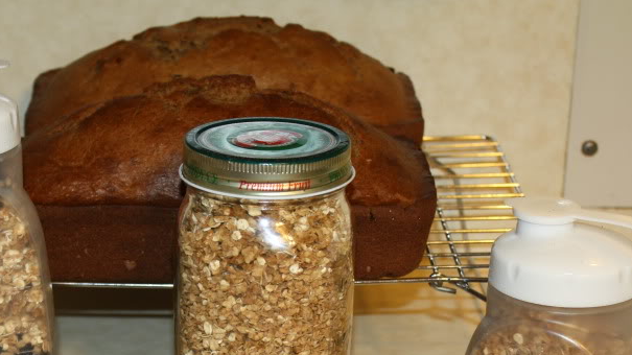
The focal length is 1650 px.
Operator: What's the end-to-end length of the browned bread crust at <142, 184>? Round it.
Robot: It measures roughly 9 in.
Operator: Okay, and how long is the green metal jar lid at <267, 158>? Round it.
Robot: About 3 in.
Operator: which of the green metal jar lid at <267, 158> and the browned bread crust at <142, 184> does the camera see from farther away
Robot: The farther one is the browned bread crust.
